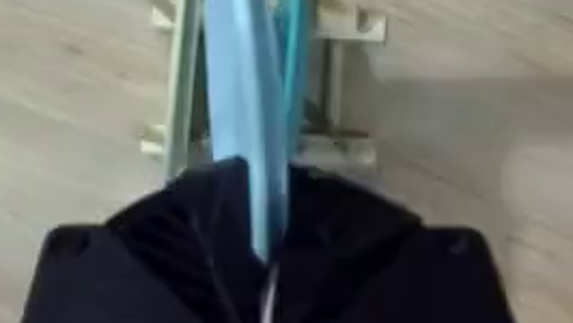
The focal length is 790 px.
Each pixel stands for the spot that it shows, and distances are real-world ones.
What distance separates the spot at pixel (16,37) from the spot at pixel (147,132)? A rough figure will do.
Roughly 4 inches.
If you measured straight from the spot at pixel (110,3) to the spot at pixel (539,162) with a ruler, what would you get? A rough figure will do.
Roughly 10 inches.
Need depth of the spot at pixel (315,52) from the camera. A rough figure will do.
Roughly 17 inches.
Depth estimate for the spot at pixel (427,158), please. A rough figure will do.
Roughly 17 inches.
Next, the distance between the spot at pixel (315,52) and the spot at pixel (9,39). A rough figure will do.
Roughly 7 inches.
